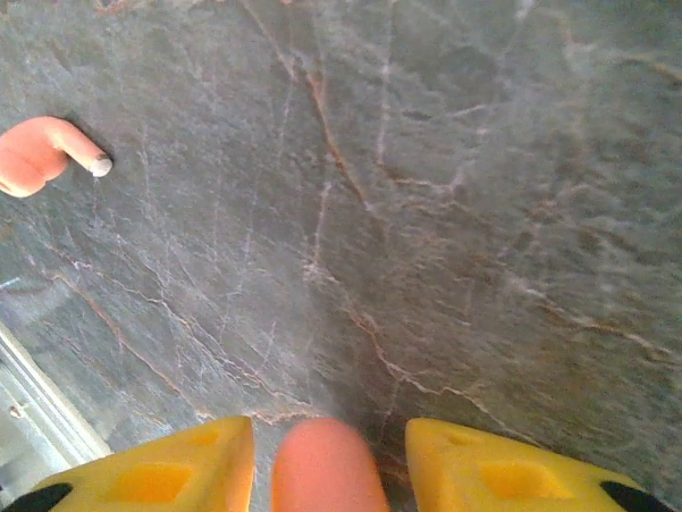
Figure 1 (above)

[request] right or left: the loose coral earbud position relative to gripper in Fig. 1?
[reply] left
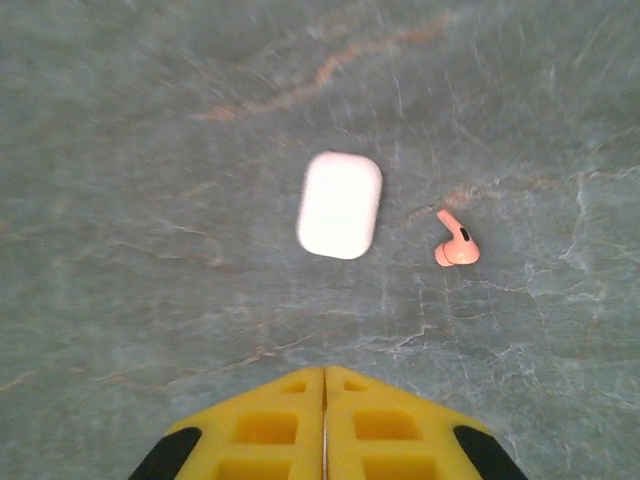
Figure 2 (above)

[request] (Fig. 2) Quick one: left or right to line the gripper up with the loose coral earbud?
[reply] right
